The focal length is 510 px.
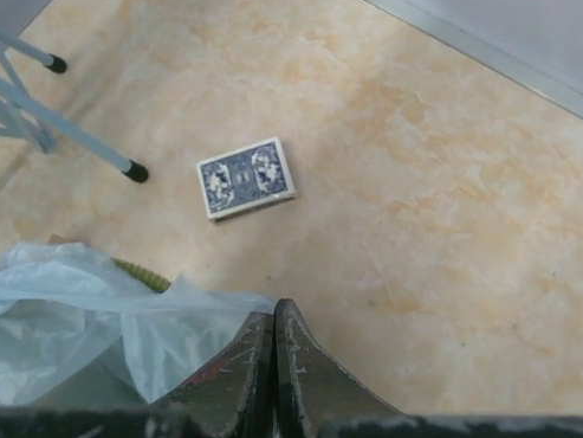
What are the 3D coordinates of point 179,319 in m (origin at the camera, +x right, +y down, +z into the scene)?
(-0.040, 0.036, 0.183)

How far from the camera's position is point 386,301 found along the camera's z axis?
18.51 inches

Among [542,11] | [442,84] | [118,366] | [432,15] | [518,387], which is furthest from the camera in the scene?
[432,15]

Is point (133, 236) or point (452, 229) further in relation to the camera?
point (133, 236)

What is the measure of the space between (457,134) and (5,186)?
0.497 m

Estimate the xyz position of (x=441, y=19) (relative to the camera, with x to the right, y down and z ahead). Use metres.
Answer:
(0.163, -0.216, 0.562)

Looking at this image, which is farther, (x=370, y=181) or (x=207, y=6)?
(x=207, y=6)

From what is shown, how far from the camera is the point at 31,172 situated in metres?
0.580

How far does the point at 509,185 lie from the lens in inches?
19.02

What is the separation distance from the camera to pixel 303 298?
483 millimetres

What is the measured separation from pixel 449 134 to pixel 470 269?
0.447 feet

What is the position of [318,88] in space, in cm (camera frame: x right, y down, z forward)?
(2.9, -13.8, 54.9)

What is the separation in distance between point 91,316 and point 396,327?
1.059 feet

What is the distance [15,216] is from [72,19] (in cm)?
25.7

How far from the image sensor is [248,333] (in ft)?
0.363

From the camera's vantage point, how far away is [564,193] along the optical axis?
472 mm

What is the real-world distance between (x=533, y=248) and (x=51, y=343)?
41.2 centimetres

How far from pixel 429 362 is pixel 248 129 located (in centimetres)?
29.5

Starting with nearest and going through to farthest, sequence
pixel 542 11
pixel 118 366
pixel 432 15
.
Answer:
pixel 118 366 → pixel 542 11 → pixel 432 15

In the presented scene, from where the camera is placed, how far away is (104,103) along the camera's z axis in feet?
1.938

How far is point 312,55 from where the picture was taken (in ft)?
1.846

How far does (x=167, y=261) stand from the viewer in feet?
1.701

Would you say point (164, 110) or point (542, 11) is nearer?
point (542, 11)
